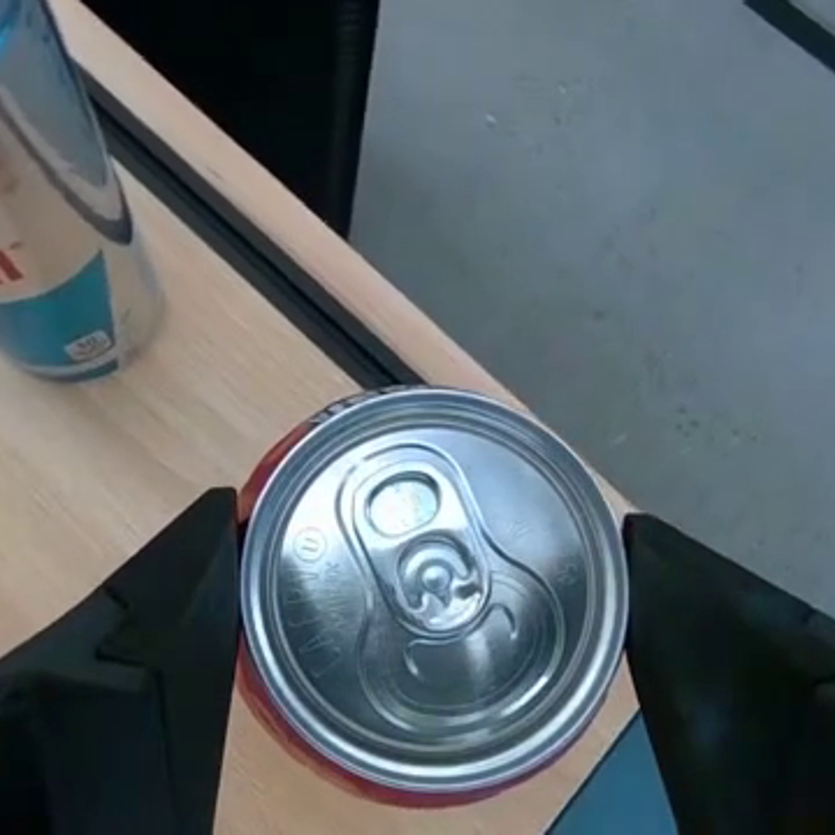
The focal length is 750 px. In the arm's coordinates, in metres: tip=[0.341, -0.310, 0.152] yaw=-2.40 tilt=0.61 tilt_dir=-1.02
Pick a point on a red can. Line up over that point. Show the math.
Red can: at (432, 590)
Spot straight below the gripper: (443, 547)
Offset right in the image ≈ -0.005 m
Offset up in the image ≈ -0.006 m
Image right, in the arm's axes = (cos(yaw), sin(yaw)) = (cos(-2.40), sin(-2.40)) = (-0.737, -0.675)
Image up, in the arm's axes = (-sin(yaw), cos(yaw)) = (0.675, -0.737)
Move = offset right × image right + offset up × image up = -0.005 × (-0.737, -0.675) + (-0.006) × (0.675, -0.737) = (0.000, 0.008) m
New position = tip + move = (0.341, -0.310) + (0.000, 0.008) = (0.341, -0.302) m
Distance to move = √(0.000² + 0.008²) = 0.008 m
Lined up to begin with (within 0.02 m)? 0.008 < 0.02, so yes
